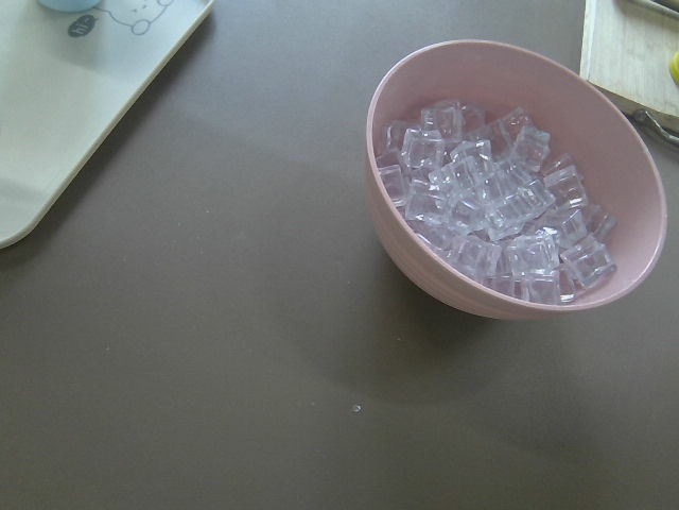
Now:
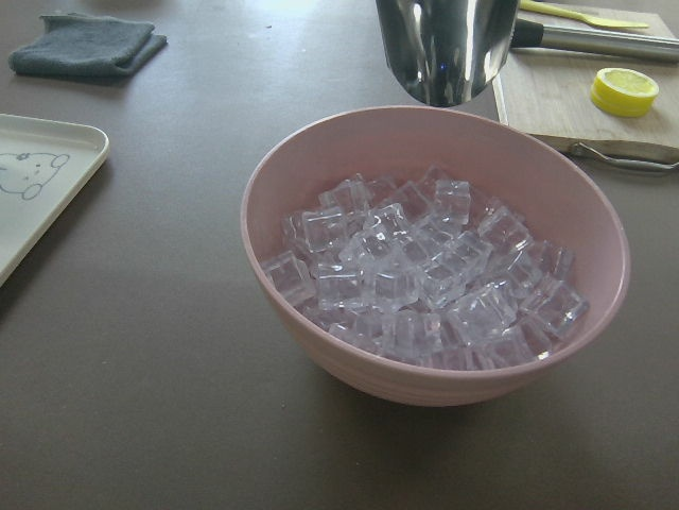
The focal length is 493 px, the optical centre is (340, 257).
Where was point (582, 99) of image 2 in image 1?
[662, 65]
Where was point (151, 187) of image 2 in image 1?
[251, 51]
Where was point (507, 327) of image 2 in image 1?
[551, 270]
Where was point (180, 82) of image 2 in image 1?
out of view
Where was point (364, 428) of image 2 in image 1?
[407, 315]
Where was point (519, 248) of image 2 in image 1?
[574, 204]
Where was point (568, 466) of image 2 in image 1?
[551, 378]
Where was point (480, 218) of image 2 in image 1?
[548, 168]
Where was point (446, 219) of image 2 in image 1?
[521, 163]
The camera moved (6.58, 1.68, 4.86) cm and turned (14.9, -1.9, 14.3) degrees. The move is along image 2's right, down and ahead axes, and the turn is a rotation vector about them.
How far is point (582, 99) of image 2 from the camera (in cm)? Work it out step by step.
Match in image 1: (662, 65)
Lens distortion: small
With the camera's turn undone = (662, 65) rotated by (-14.9, 1.9, -14.3) degrees = (619, 129)
Disparity in x = 619 - 582 = 37 px
Pixels from centre = 619 - 340 = 279 px
Depth = (focal length * move right - pixels from centre * move ahead) / disparity = (493 * 6.58 - 279 * 4.86) / 37 = (3243.94 - 1355.94) / 37 = 1888 / 37 = 51.0 cm
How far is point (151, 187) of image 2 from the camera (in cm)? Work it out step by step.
Match in image 1: (251, 51)
Lens distortion: small
With the camera's turn undone = (251, 51) rotated by (-14.9, 1.9, -14.3) degrees = (243, 213)
Disparity in x = 243 - 151 = 92 px
Pixels from centre = 243 - 340 = -97 px
Depth = (focal length * move right - pixels from centre * move ahead) / disparity = (493 * 6.58 - (-97) * 4.86) / 92 = (3243.94 - (-471.42)) / 92 = 3715.36 / 92 = 40.4 cm
